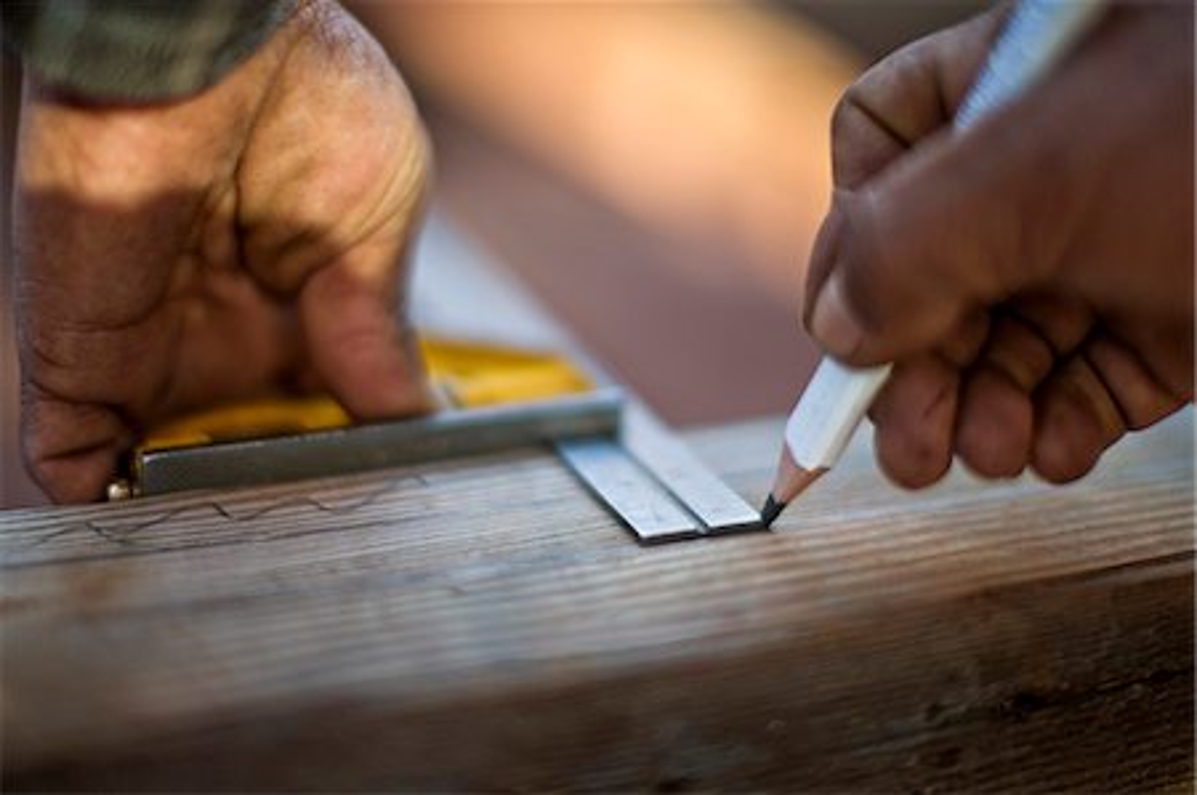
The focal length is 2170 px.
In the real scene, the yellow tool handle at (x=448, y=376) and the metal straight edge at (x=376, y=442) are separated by 6.3 centimeters, point to point.
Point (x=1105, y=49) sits 35.4 centimeters from the camera.
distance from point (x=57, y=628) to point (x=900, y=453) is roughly 15.5 centimeters
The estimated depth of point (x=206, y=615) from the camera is 37.0 centimeters.
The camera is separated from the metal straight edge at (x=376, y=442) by 44.7 centimeters.
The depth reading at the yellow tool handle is 50.7 centimeters.
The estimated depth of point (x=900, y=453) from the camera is 40.5 centimeters.
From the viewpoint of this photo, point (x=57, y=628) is 36.4 centimeters away.
